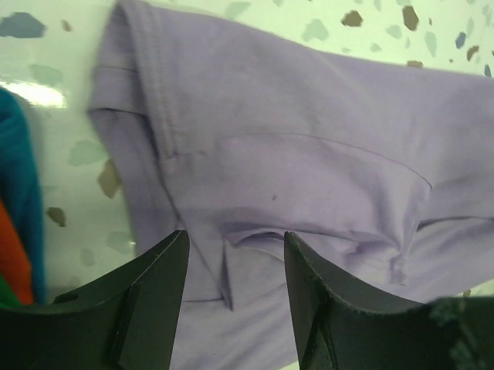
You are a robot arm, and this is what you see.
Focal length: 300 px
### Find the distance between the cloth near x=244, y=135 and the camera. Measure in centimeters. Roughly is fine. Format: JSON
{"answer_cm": 20}

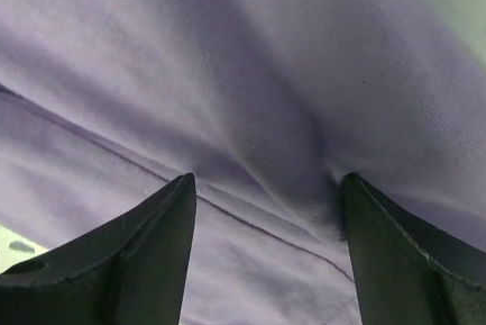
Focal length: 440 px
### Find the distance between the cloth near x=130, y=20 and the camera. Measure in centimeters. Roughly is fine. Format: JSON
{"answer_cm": 12}

